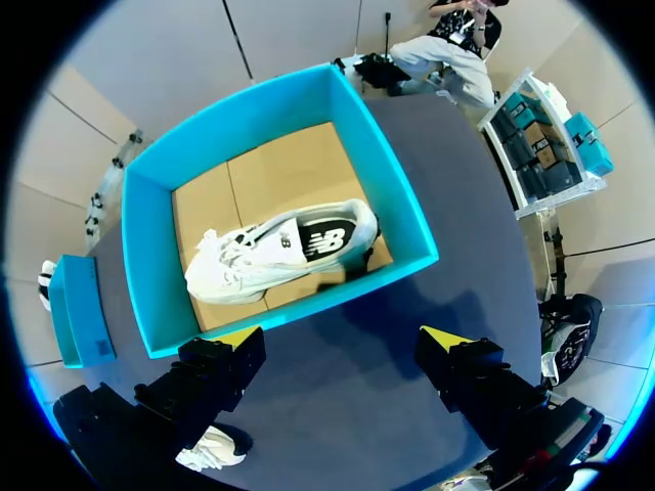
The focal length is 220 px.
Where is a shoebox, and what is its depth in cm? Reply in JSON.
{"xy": [226, 169], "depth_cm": 33.7}
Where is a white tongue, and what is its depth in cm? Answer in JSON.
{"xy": [280, 246], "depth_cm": 23.0}
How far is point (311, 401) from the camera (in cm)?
30.5
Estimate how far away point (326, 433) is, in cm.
29.7
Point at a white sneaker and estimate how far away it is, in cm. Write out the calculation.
Position in the image: (232, 268)
Endpoints: (273, 218), (288, 281)
Size in pixels = sqrt((288 - 273)^2 + (281 - 218)^2) = 65 px
True size ≈ 7.3 cm
Depth = focal length * true size / size in pixels = 220 * 7.3 / 65 = 24.7 cm
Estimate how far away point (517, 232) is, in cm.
35.4
